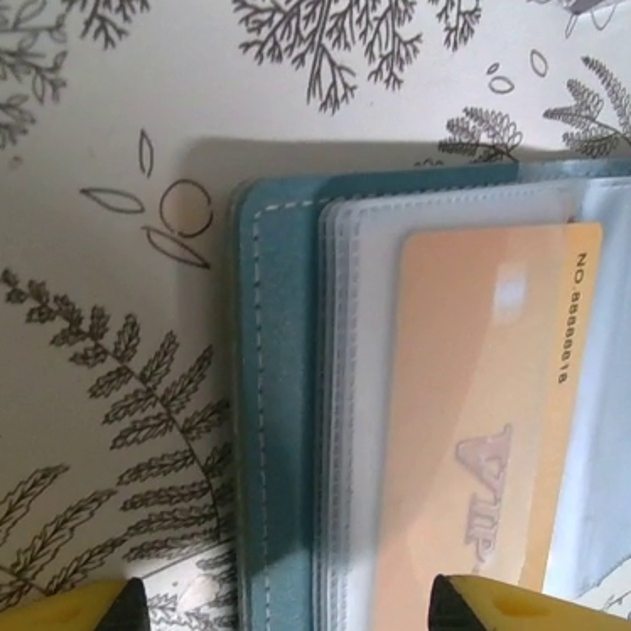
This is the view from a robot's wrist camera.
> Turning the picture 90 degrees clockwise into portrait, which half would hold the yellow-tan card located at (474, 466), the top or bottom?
bottom
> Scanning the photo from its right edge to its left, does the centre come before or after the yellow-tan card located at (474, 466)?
after
